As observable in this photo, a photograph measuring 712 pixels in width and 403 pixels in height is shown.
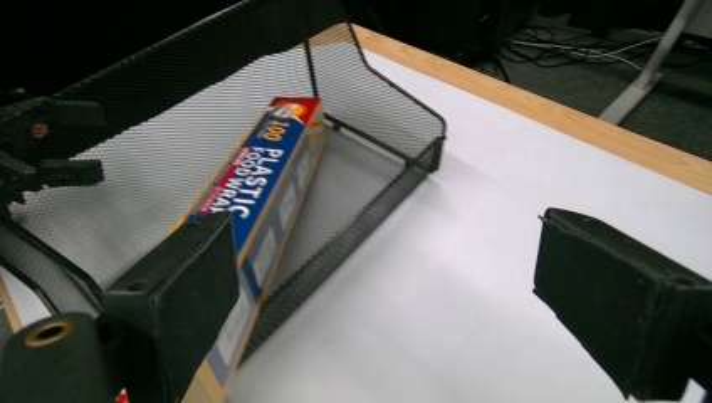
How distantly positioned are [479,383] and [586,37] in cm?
210.8

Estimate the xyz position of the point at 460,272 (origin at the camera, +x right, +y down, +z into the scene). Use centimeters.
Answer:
(9.0, 6.1, 30.9)

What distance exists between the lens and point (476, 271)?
310 mm

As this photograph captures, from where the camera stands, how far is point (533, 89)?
5.137 feet

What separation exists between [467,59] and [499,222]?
1.548 metres

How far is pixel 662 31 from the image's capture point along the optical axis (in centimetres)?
165.5

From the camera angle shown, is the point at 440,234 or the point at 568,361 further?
the point at 440,234

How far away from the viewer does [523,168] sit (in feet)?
1.241

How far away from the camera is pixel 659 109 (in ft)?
4.532

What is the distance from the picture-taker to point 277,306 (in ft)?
0.847

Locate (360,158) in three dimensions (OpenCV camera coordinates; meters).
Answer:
(0.005, -0.046, 0.400)

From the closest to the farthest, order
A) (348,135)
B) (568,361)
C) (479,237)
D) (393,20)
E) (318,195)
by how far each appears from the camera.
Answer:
1. (568,361)
2. (479,237)
3. (318,195)
4. (348,135)
5. (393,20)

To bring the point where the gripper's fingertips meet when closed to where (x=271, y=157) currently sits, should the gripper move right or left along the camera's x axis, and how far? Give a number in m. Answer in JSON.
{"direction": "left", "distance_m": 0.073}

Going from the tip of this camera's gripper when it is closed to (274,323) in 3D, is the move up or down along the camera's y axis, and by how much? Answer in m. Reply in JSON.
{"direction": "down", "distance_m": 0.085}

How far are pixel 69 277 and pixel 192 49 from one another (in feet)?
0.681

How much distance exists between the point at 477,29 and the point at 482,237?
1536 mm

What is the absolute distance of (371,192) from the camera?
1.210 ft

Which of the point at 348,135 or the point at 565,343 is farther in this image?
the point at 348,135

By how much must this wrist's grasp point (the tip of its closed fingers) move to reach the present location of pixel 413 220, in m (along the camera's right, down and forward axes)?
(0.047, 0.012, 0.234)

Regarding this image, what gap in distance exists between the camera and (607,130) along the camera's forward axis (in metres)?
0.429

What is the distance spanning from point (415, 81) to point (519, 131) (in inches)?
6.00

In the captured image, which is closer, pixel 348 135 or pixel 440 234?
pixel 440 234

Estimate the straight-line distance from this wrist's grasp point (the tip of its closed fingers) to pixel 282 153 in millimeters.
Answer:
190

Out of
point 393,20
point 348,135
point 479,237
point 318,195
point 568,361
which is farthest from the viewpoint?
point 393,20

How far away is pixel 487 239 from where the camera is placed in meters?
0.329

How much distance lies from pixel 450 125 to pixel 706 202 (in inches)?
9.74

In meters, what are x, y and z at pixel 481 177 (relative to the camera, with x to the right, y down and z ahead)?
(0.129, -0.025, 0.374)
